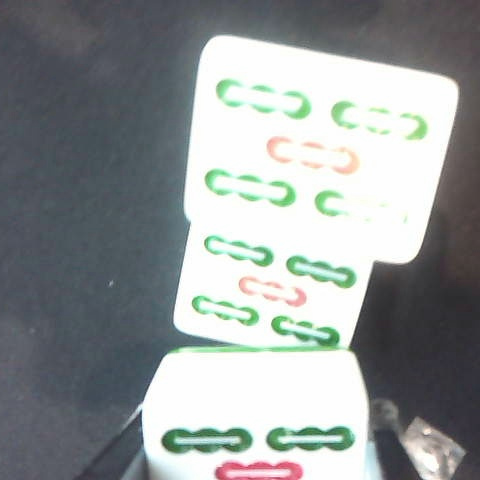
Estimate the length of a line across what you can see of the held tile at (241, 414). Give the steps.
Physical span ≈ 4.5 cm
Edge pixels: (142, 414), (368, 414)
Apparent span = 368 − 142 = 226 px
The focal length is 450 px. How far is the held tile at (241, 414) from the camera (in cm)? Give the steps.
Depth = focal length × physical span / apparent span = 450 × 4.5 / 226 = 9.0 cm
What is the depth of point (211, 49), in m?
0.081
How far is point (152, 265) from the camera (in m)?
0.131
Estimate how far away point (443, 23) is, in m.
0.114
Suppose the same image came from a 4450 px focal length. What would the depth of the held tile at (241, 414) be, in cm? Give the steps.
Depth = focal length × physical span / apparent span = 4450 × 4.5 / 226 = 88.6 cm
